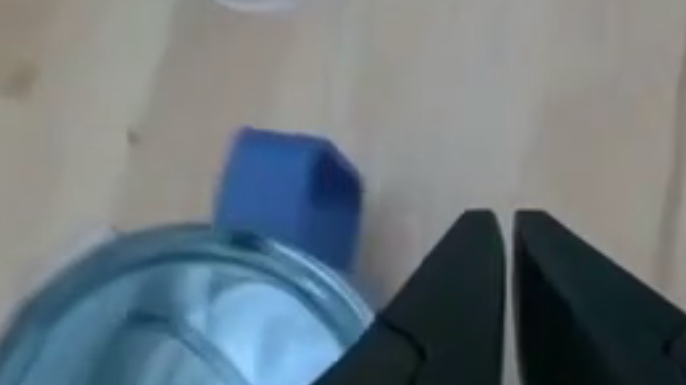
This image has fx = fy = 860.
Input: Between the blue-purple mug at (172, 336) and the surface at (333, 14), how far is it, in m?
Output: 0.15 metres
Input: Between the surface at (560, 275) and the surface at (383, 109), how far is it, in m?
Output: 0.22 metres
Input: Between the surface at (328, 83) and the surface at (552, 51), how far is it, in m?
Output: 0.08 metres
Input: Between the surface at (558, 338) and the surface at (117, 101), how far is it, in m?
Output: 0.26 metres
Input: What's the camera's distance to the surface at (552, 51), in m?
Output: 0.29 metres
